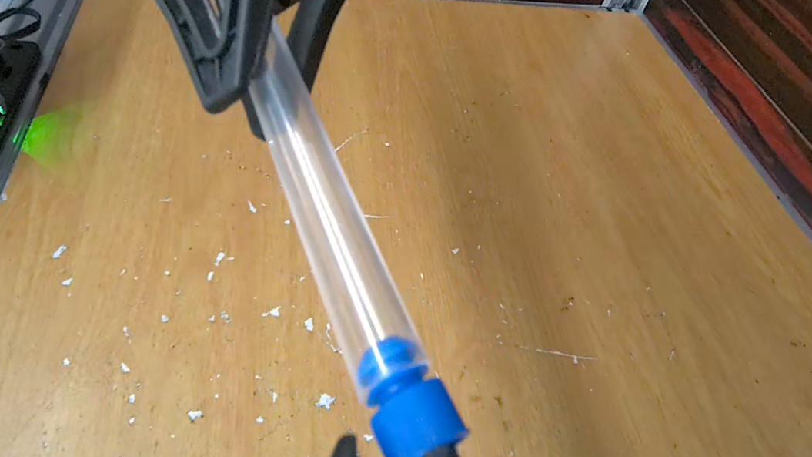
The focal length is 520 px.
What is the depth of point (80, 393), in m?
0.317
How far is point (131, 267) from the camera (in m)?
0.377
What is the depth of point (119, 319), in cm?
35.0
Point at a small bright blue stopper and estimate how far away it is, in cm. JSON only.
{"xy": [409, 420], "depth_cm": 10.3}
